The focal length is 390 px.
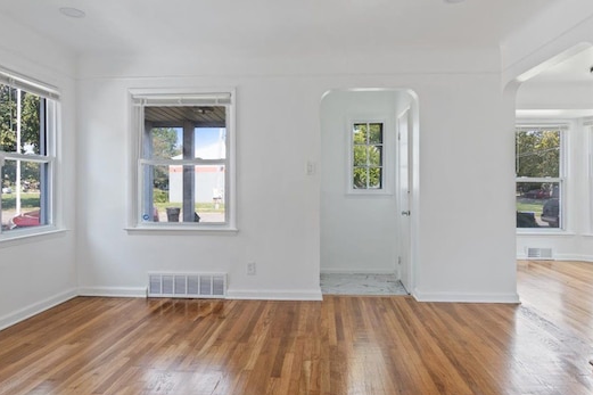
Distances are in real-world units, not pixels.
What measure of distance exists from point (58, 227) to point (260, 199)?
207 cm

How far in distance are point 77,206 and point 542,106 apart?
246 inches

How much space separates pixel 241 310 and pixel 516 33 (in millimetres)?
3617

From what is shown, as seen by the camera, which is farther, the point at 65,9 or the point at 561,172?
the point at 561,172

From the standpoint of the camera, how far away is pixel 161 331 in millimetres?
3177

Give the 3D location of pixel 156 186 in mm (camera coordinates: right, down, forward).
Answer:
(-1547, -125, 4339)

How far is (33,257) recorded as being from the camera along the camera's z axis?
364 centimetres

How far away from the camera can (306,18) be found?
3.21 meters

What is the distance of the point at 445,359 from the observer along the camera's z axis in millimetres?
2647

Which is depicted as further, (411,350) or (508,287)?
(508,287)

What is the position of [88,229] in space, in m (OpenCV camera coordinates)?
(-2.25, 0.35, 4.26)

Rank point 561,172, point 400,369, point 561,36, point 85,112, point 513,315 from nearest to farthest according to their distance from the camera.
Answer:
point 400,369 → point 561,36 → point 513,315 → point 85,112 → point 561,172

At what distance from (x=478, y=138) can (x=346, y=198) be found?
1993 mm

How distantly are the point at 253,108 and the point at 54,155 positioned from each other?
6.75 ft

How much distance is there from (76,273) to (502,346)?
415 centimetres

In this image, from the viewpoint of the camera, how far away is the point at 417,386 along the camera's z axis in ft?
7.47

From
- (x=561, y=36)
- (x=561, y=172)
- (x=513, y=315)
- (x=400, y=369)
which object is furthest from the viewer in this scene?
(x=561, y=172)

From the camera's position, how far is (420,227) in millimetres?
4018

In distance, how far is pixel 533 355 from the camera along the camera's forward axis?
270 cm

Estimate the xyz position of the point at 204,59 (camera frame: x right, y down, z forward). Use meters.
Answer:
(-0.98, -1.46, 4.15)

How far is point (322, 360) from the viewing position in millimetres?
2628

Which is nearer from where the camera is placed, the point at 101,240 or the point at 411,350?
the point at 411,350

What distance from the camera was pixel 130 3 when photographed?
119 inches
